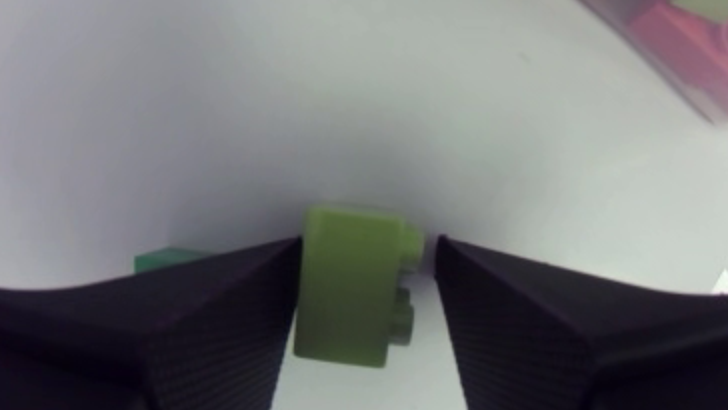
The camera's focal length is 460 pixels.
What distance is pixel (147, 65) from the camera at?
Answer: 12.0 centimetres
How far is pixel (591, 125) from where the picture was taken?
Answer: 11.4 centimetres
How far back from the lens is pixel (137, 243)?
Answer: 12.3 centimetres
